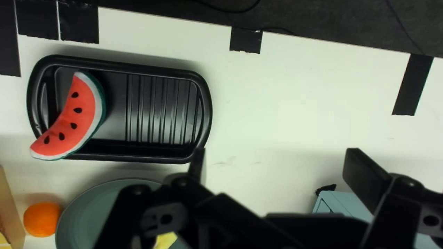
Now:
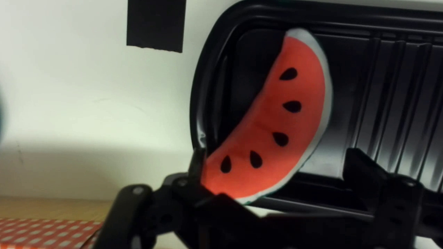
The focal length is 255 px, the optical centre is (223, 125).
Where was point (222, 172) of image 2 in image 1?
[44, 144]
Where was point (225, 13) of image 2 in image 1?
[39, 61]
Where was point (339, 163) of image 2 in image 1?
[123, 132]
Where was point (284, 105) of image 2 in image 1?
[74, 109]
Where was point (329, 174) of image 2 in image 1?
[119, 139]
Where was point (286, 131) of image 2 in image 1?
[76, 122]
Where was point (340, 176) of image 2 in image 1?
[125, 139]
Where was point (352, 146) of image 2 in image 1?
[128, 123]
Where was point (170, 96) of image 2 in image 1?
[17, 102]
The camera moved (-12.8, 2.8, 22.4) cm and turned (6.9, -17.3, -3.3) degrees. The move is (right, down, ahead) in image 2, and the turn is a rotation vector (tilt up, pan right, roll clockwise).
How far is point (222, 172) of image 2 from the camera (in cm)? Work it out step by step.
Match in image 1: (44, 144)
Lens distortion: small
Without the rotation = (44, 144) rotated by (-6.9, 17.3, 3.3) degrees = (138, 164)
Disparity in x = 138 − 222 = -84 px
Pixels from centre = 138 − 223 = -85 px
Depth = (focal length × move right − pixels from centre × move ahead) ÷ disparity = (255 × (-12.8) − (-85) × 22.4) ÷ (-84) = (-3264 − (-1904)) ÷ (-84) = -1360 ÷ (-84) = 16.2 cm
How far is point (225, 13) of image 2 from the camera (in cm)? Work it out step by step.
Match in image 1: (39, 61)
Lens distortion: small
Without the rotation = (39, 61) rotated by (-6.9, 17.3, 3.3) degrees = (143, 93)
Disparity in x = 143 − 225 = -82 px
Pixels from centre = 143 − 223 = -80 px
Depth = (focal length × move right − pixels from centre × move ahead) ÷ disparity = (255 × (-12.8) − (-80) × 22.4) ÷ (-82) = (-3264 − (-1792)) ÷ (-82) = -1472 ÷ (-82) = 18.0 cm
